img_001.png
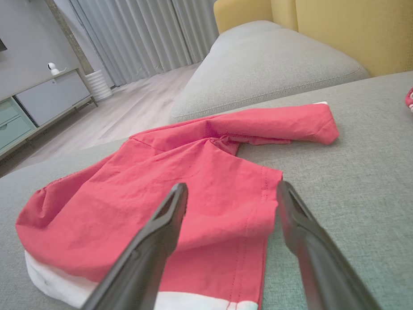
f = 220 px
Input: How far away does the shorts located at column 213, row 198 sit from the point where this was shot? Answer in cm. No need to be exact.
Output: Roughly 19cm
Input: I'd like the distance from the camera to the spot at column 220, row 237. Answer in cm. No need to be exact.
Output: Roughly 15cm
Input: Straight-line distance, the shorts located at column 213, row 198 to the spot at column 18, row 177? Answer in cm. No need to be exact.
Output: Roughly 49cm
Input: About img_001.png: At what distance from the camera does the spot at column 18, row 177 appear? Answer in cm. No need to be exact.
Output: Roughly 48cm
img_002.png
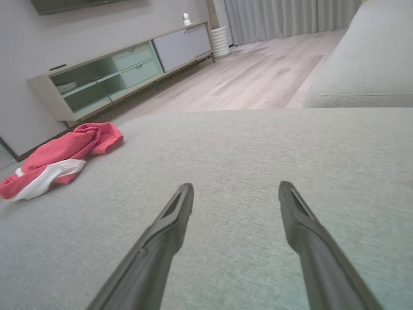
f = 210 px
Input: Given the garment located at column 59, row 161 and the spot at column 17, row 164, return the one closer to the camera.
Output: The garment located at column 59, row 161
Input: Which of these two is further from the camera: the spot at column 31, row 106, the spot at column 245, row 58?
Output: The spot at column 245, row 58
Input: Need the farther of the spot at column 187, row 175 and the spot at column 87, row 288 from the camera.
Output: The spot at column 187, row 175
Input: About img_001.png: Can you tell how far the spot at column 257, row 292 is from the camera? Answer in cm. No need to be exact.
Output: Roughly 13cm
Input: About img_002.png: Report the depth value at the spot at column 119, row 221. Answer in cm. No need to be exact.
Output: Roughly 23cm
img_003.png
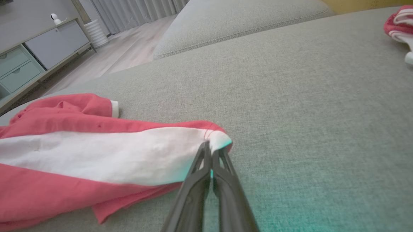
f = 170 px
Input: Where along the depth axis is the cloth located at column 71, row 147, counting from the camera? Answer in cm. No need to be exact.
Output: Roughly 14cm
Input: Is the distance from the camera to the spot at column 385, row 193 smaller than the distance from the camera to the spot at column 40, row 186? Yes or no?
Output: Yes
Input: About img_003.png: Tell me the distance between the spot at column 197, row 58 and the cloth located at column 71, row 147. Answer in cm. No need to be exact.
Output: Roughly 21cm
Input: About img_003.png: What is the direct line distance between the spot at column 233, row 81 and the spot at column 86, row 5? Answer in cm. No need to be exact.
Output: Roughly 392cm
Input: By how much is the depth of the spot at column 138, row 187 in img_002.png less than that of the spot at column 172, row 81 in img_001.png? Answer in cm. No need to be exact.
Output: 261cm
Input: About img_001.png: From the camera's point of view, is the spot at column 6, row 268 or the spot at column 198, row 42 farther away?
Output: The spot at column 198, row 42
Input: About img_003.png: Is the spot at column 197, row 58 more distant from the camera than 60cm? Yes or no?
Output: No
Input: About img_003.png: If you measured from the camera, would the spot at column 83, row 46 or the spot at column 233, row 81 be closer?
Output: The spot at column 233, row 81
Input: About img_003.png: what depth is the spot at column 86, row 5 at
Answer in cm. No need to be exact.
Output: Roughly 303cm
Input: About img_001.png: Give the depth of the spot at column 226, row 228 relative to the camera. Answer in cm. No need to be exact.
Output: Roughly 15cm
